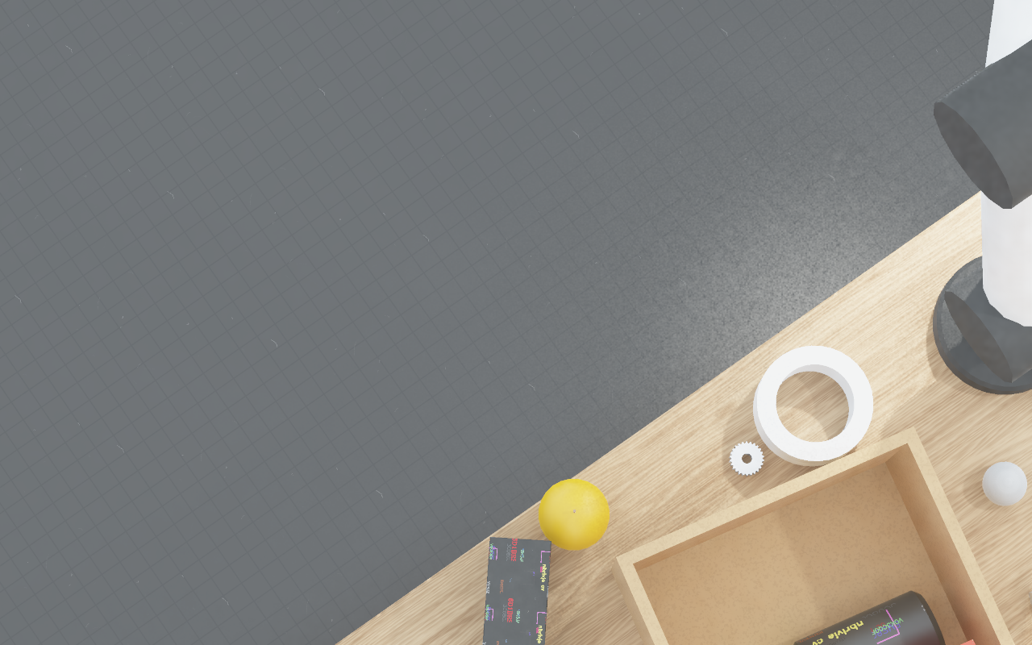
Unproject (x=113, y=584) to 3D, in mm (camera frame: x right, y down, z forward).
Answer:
(-491, 320, 3419)

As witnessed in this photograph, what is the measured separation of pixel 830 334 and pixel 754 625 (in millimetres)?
297

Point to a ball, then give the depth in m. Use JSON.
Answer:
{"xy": [1004, 484], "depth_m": 2.698}

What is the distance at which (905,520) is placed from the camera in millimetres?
2733

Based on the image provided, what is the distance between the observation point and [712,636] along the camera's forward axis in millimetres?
2717

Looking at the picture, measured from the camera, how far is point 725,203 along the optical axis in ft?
11.443

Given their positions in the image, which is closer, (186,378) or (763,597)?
(763,597)

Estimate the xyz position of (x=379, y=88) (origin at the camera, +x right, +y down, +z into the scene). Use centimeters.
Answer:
(-17.1, -29.4, 351.3)

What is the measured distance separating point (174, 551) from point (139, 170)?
0.478m

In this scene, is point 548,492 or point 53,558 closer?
point 548,492

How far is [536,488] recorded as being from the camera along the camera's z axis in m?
3.434

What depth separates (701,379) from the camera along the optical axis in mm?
3454

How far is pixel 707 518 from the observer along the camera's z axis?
8.423ft

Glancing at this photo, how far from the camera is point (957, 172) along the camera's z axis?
349.2cm

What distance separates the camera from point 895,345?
2763mm

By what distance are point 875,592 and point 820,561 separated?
0.202 feet

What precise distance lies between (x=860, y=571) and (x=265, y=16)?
1.209 metres

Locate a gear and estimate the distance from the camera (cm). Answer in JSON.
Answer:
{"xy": [749, 451], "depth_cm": 273.6}

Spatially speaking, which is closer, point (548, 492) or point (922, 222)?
point (548, 492)
